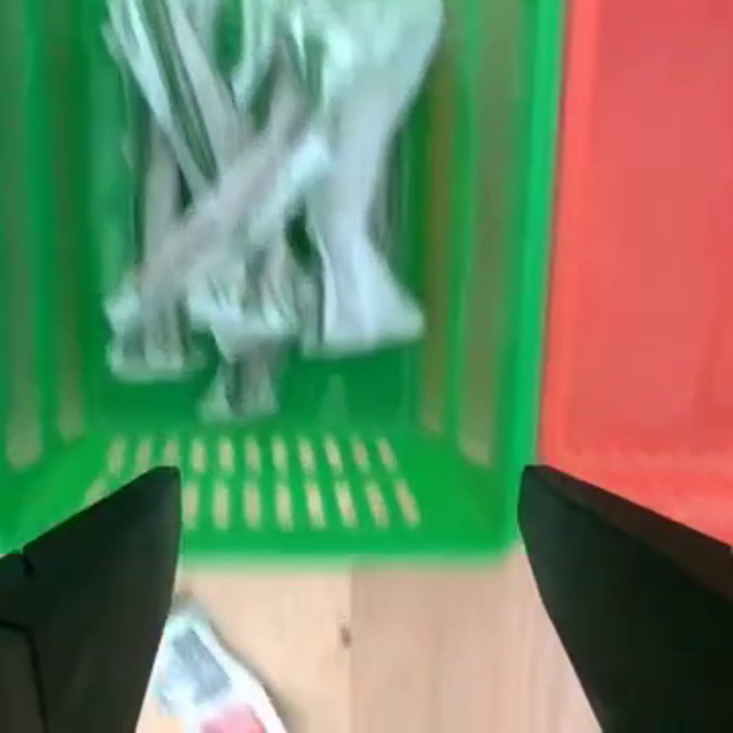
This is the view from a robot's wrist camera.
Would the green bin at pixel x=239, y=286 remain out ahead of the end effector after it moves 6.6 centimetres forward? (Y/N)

N.

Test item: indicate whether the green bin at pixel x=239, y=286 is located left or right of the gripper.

left

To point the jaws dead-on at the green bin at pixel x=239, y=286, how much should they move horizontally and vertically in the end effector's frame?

2.1 centimetres left; 2.3 centimetres up.

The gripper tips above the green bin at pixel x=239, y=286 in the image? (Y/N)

N.

